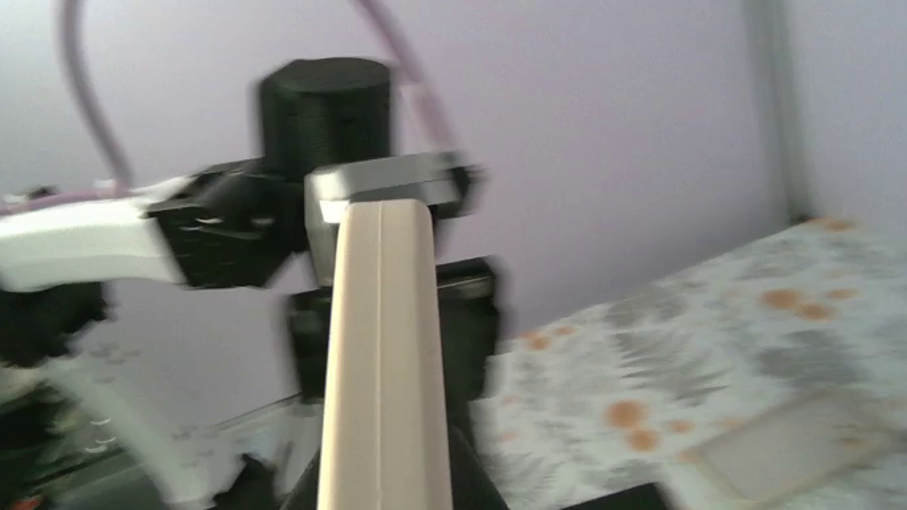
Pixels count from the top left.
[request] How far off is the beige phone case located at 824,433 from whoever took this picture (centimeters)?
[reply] 50.3 centimeters.
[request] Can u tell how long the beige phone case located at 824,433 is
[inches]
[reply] 6.1 inches.
